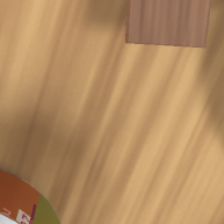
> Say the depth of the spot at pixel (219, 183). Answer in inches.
~10.3 inches
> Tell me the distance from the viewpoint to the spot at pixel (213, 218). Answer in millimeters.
~272 millimeters
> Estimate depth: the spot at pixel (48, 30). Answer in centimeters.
~22.6 centimeters
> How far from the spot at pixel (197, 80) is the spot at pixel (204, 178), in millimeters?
~51 millimeters
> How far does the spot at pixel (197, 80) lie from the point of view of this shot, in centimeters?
~23.5 centimeters
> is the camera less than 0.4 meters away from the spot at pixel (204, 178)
yes
